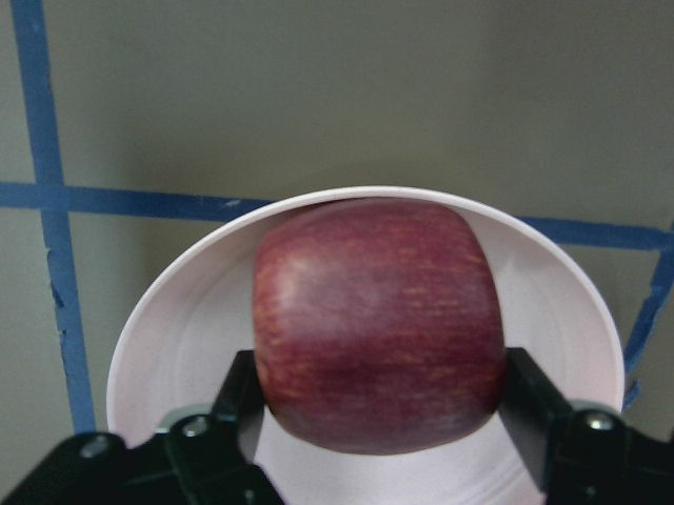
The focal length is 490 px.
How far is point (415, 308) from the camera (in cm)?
12.7
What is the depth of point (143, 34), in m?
0.159
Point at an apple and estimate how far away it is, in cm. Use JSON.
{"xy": [380, 349], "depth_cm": 12.6}
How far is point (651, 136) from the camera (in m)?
0.178
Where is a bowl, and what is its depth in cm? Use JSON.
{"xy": [185, 330], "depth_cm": 18.5}
